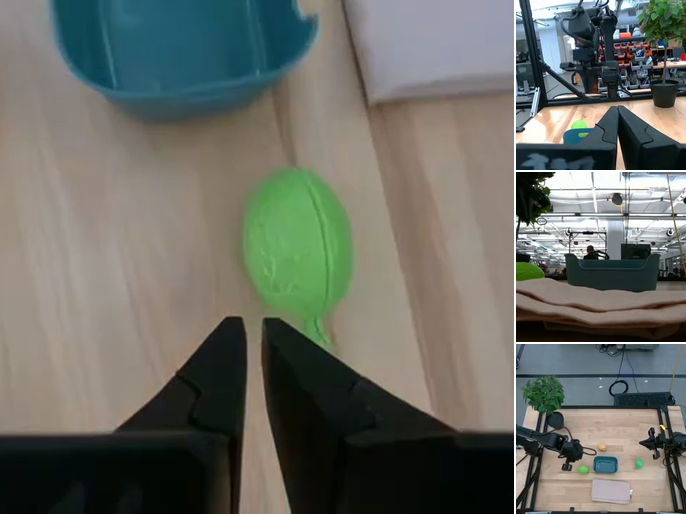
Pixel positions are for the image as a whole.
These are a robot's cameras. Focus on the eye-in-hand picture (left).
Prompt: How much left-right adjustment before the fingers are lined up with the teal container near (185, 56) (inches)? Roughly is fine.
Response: left by 1 inch

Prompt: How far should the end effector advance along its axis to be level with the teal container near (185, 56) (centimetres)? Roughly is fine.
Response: about 16 centimetres

